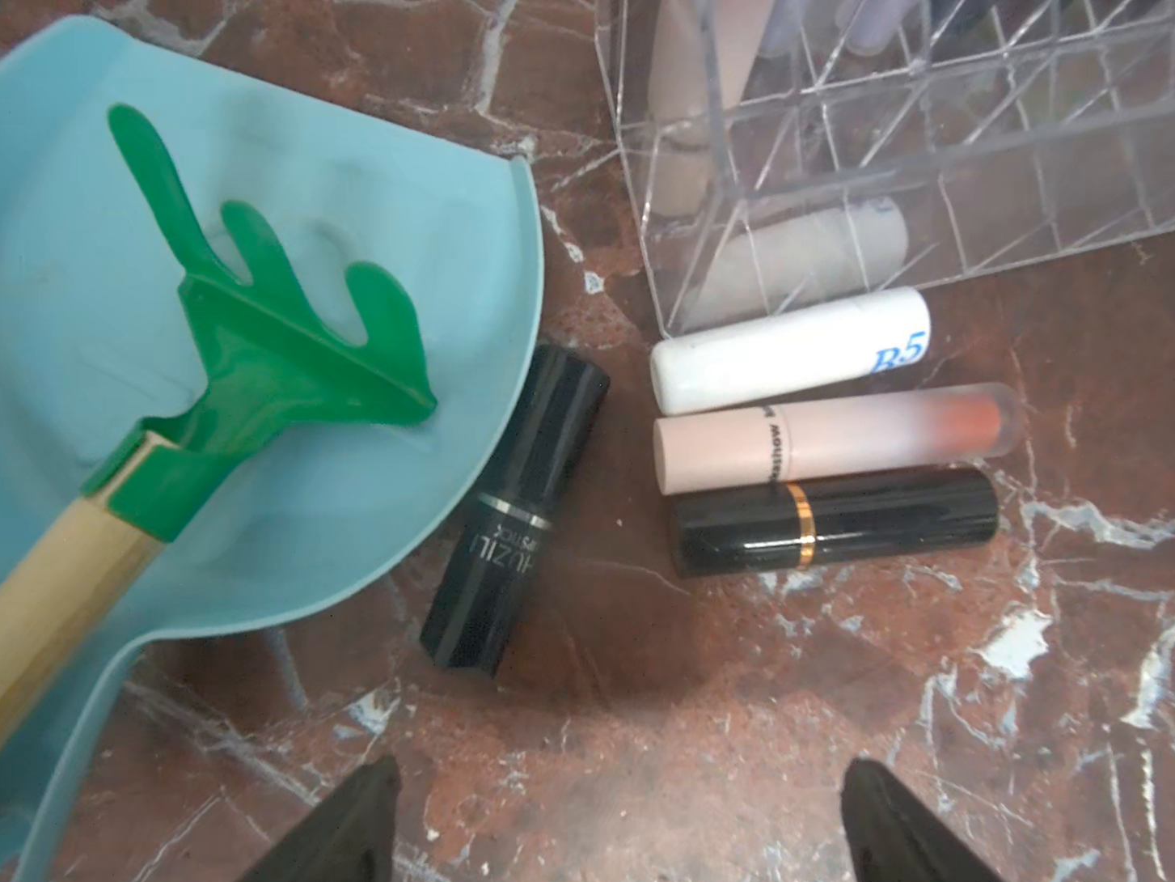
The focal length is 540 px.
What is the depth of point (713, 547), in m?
0.131
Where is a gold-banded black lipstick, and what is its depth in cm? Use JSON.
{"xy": [833, 522], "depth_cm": 13.1}
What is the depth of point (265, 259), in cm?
12.0
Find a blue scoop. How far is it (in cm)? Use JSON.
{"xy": [53, 252], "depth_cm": 14.1}
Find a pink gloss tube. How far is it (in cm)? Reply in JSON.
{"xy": [833, 445], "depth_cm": 13.4}
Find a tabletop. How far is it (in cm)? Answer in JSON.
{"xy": [1103, 673], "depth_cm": 15.0}
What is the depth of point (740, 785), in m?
0.143
